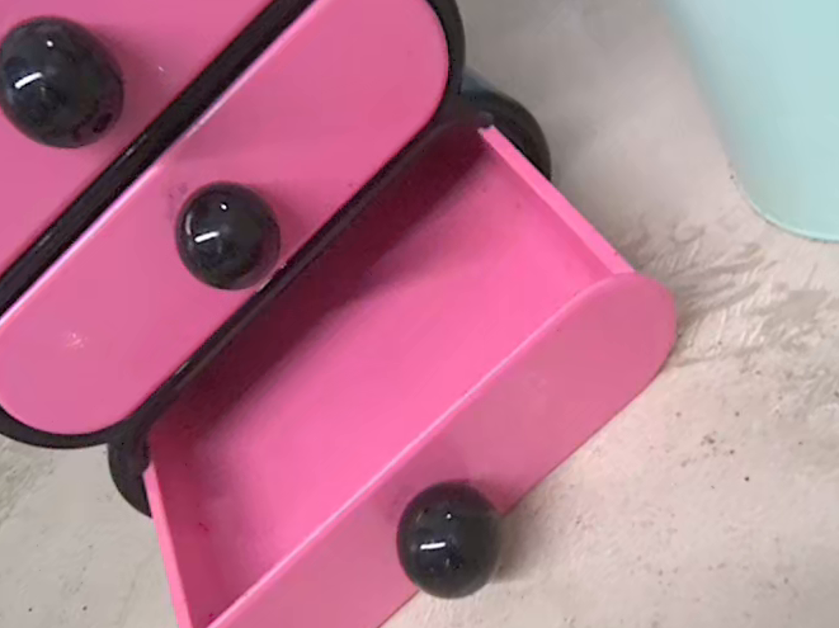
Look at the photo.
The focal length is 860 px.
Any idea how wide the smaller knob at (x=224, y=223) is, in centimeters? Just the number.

2.9

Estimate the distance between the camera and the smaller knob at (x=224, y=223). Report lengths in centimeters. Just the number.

25.4

